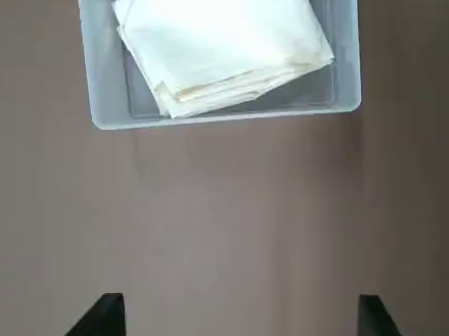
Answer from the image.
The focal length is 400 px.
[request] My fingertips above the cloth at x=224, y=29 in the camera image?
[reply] nope
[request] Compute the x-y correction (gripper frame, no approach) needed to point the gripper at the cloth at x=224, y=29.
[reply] left: 53 mm, up: 191 mm
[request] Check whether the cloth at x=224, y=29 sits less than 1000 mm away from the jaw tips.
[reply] yep
